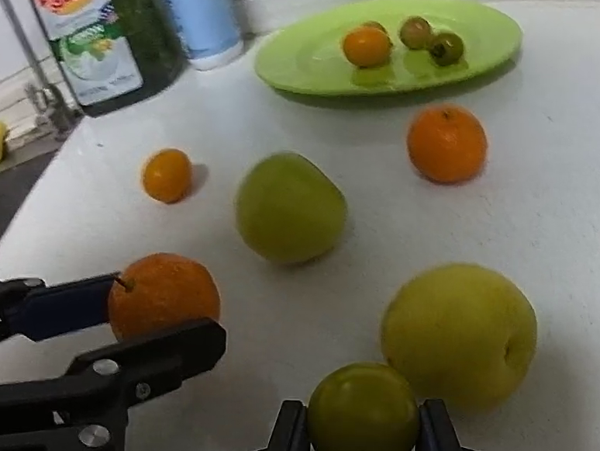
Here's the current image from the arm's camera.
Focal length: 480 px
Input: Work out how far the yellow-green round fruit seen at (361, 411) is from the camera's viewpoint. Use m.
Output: Its depth is about 0.11 metres.
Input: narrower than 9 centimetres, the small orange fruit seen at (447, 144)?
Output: Yep
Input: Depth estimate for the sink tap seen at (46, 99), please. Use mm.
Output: It's roughly 417 millimetres from the lens.
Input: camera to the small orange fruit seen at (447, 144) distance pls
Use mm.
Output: Approximately 228 millimetres.
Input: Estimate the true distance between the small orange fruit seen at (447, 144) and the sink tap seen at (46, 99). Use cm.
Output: It comes to 45 centimetres.
